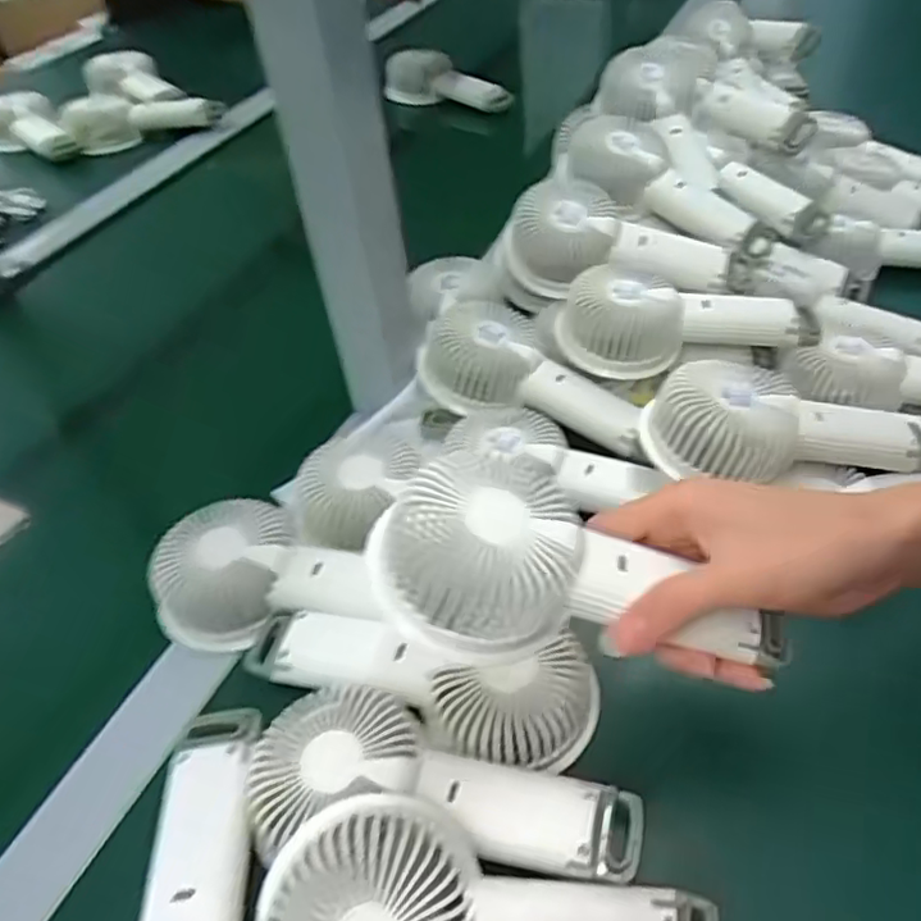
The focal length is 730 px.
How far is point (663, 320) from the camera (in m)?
0.501
